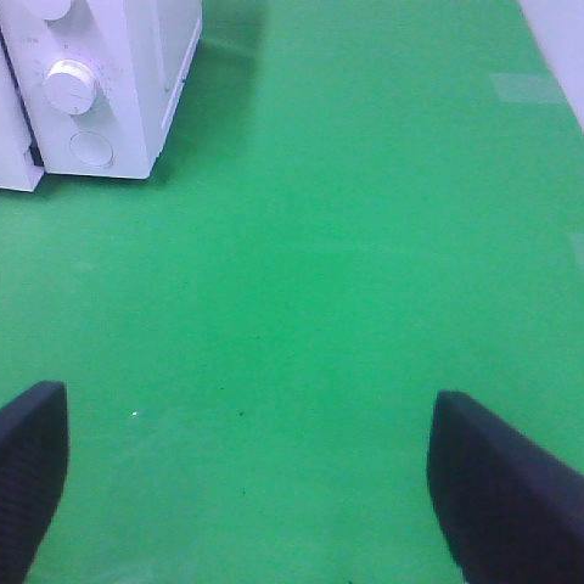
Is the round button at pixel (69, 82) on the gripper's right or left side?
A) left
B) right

A

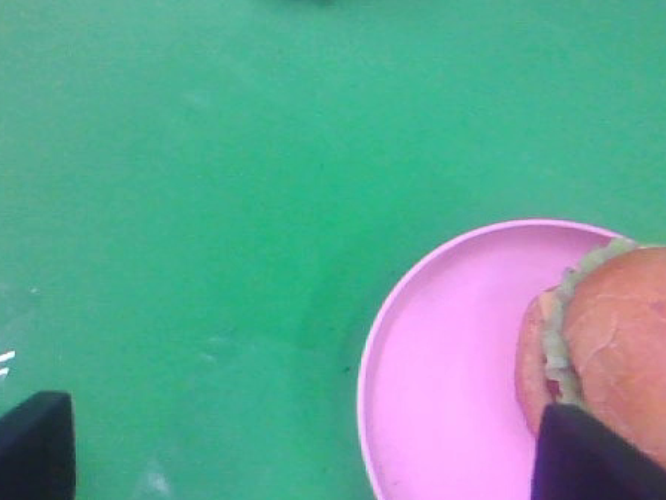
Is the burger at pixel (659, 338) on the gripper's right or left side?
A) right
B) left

A

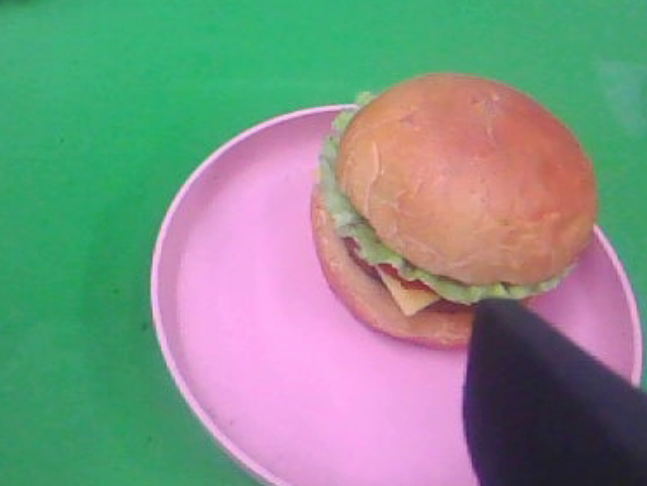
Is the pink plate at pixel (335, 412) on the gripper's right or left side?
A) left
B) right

B

